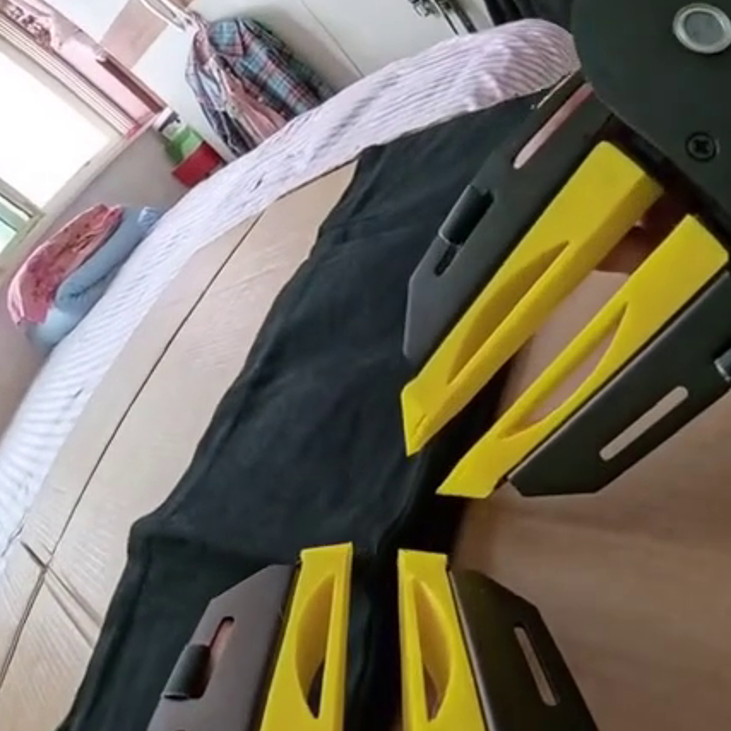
Operator: Note to self: check how much farther the spot at (41,386) is from the camera than the spot at (468,136). Answer in metres.
Robot: ~1.74 m
Operator: Checking: how far is the spot at (668,695) from my camera right now? Answer in metres.
Robot: ~0.17 m
Operator: What distance is the spot at (19,257) from the camera at? Answer in metres.
Robot: ~3.22 m
Operator: depth of the spot at (117,178) relative to the spot at (228,440), how much more
Answer in metres.
Robot: ~3.31 m
Operator: Based on this photo, what's the distance between the spot at (41,386) and the spot at (117,178)? Answer in metres.
Robot: ~2.18 m
Operator: Calculate the distance from the spot at (12,504) to the spot at (228,440). Answer in metres.
Robot: ~1.55 m
Operator: Distance from the spot at (468,136) to the spot at (19,257)? Answer in metres.
Robot: ~3.70 m
